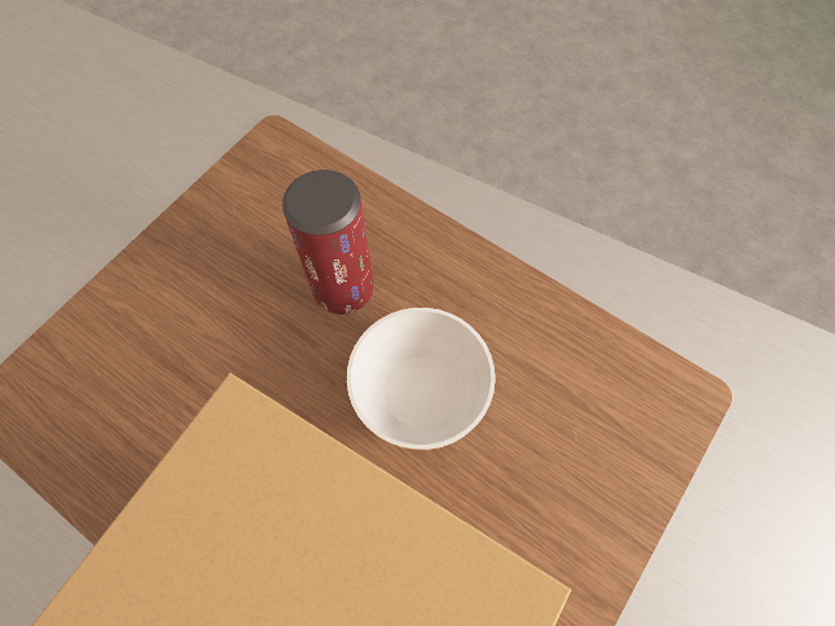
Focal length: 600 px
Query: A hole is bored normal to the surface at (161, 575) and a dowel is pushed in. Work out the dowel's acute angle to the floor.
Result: 90 degrees
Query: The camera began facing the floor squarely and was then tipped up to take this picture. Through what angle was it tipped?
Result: 25 degrees
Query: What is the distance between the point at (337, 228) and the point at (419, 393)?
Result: 6 in
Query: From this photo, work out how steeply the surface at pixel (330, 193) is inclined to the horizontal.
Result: 0 degrees
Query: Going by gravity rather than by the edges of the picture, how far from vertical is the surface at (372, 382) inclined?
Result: 41 degrees
